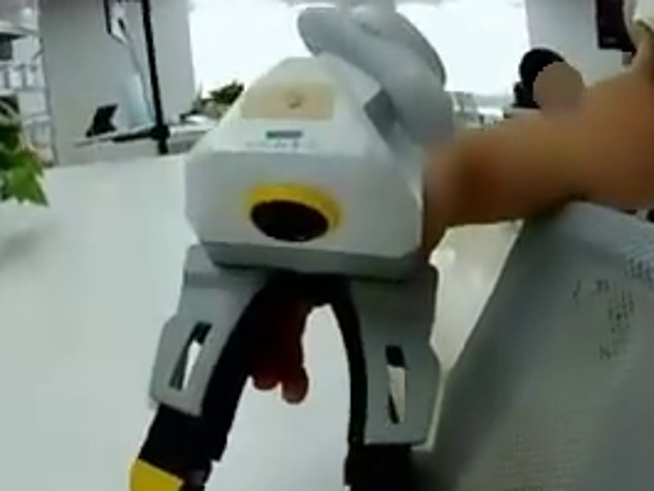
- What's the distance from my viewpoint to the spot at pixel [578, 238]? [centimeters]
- 25.2 cm.
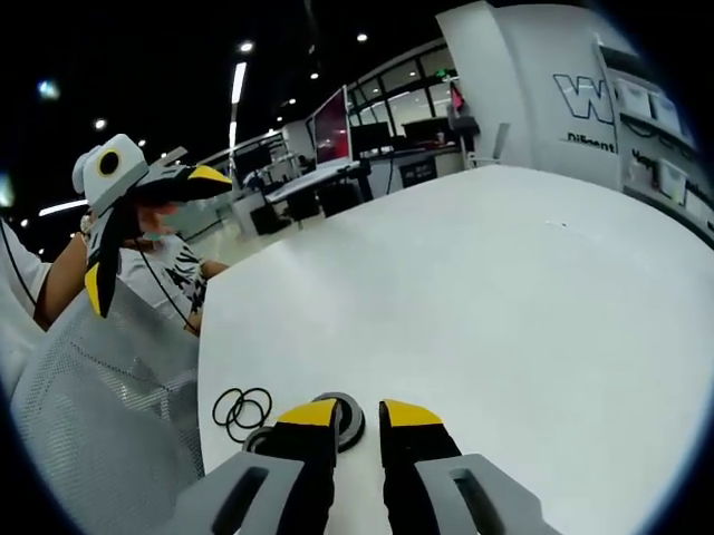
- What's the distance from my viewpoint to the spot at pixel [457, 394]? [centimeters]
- 14.5 cm.
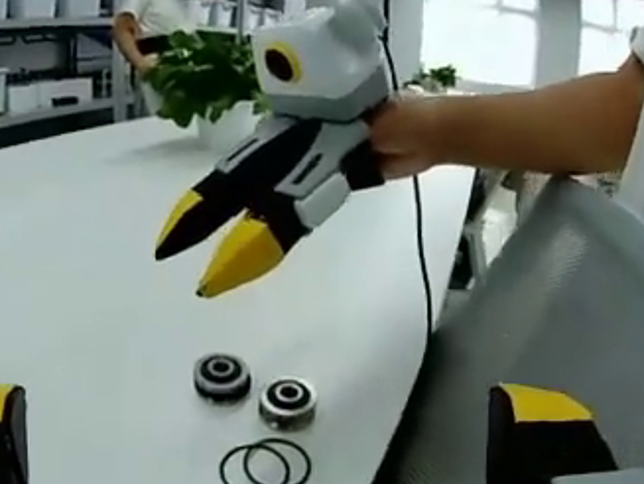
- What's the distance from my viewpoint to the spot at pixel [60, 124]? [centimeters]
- 240.0 cm.
